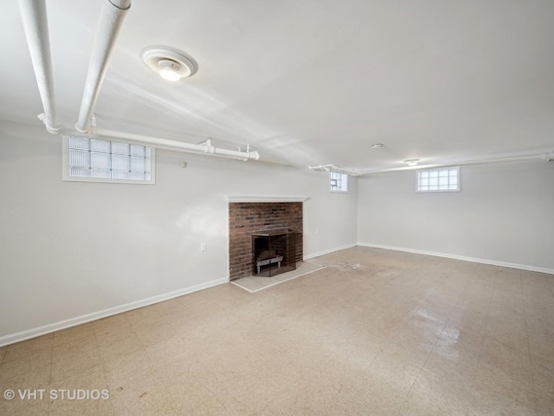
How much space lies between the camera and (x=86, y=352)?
7.39ft

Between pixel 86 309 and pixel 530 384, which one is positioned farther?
pixel 86 309

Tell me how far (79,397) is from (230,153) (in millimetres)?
2732

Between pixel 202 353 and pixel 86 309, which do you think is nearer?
pixel 202 353

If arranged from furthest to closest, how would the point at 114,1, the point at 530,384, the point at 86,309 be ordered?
the point at 86,309, the point at 530,384, the point at 114,1

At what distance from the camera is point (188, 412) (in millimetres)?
1596

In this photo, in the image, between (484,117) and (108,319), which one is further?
(108,319)

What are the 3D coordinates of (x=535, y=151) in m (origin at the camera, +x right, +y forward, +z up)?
(4.19, 3.61, 0.91)

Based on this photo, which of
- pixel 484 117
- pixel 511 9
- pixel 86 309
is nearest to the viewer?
pixel 511 9

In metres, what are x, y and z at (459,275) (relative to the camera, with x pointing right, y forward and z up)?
(3.52, 4.35, -1.29)

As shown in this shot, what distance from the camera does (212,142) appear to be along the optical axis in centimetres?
321

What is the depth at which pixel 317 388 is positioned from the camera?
5.82 ft

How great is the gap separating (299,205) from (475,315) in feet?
11.6

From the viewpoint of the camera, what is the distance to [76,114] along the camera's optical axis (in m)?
2.26

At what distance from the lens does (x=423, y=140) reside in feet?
10.1

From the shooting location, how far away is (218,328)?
2611mm

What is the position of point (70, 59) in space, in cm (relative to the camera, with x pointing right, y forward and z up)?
(-123, 141, 89)

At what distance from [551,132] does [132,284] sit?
5555 mm

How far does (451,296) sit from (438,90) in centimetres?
314

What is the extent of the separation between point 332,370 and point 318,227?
414 centimetres

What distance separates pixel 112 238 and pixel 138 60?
2.35m

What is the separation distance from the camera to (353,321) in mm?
2725

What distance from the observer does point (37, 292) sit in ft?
8.33
